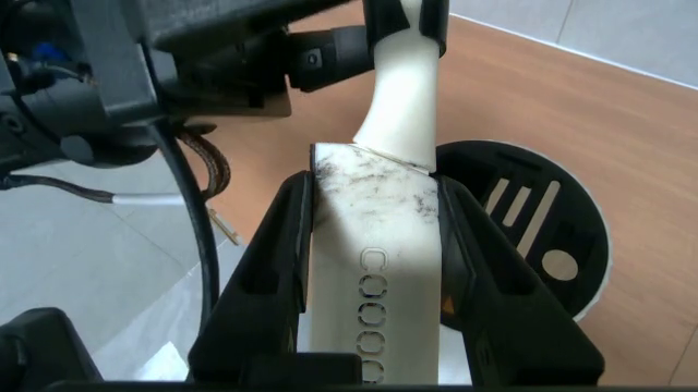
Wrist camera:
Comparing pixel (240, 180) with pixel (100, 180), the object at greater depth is pixel (100, 180).
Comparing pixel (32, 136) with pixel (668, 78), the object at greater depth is pixel (668, 78).
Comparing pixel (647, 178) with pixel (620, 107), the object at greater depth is pixel (620, 107).
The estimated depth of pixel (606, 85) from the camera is 55.9 centimetres.
